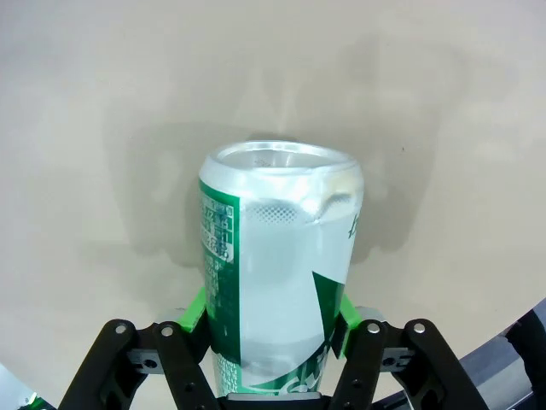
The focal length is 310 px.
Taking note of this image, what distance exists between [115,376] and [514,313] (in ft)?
0.847

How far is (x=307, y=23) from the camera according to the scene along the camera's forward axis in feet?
0.332

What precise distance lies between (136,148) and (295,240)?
0.080 metres

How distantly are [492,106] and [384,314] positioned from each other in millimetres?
127

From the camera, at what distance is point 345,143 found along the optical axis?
122 mm

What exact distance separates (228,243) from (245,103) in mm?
56

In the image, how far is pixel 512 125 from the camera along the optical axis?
11.8 cm

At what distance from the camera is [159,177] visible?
0.413 feet

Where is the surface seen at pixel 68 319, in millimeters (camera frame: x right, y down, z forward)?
(-137, 73, 165)

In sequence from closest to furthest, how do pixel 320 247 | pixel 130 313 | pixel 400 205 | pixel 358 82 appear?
pixel 320 247, pixel 358 82, pixel 400 205, pixel 130 313

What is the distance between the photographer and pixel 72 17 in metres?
0.092

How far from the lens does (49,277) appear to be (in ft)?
0.491

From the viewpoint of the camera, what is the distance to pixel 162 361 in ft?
0.267

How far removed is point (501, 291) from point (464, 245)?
0.213ft

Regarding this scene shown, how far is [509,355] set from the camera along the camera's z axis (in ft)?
5.716

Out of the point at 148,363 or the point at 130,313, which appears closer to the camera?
the point at 148,363

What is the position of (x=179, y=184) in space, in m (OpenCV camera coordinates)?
(-0.040, -0.011, 0.128)

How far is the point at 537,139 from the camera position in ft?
0.395

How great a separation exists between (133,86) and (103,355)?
0.100 metres

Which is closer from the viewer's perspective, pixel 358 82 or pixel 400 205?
pixel 358 82

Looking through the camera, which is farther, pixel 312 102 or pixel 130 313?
pixel 130 313

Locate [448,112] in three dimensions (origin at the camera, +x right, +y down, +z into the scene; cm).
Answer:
(7.7, -4.3, 11.6)

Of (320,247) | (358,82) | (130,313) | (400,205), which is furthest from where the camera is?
(130,313)
